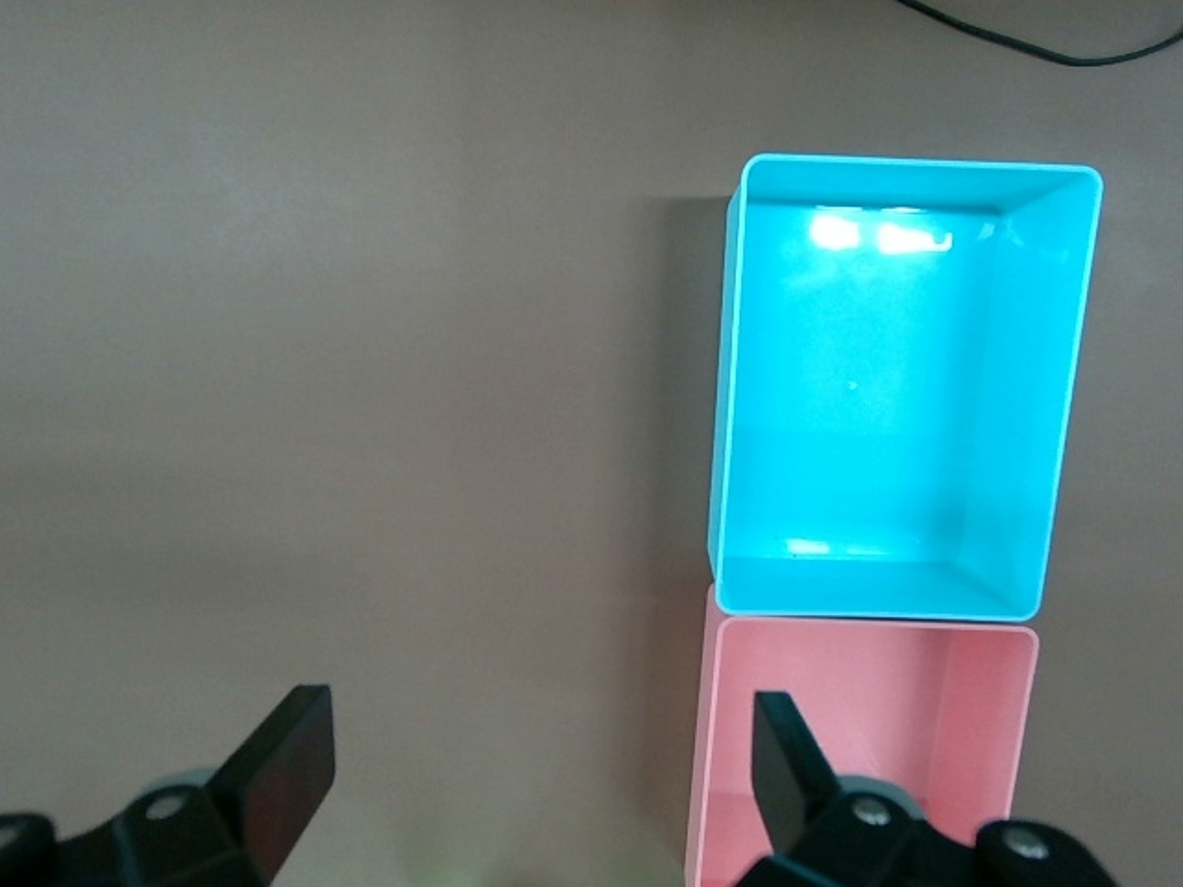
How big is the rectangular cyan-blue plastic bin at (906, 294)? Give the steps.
Physical size ≈ 32.1 cm
Edges: (889, 616), (917, 160)
Size in pixels = √((917 - 889)² + (616 - 160)²) = 457 px
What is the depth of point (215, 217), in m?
0.57
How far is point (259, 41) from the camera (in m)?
0.55
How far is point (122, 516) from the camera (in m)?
0.61
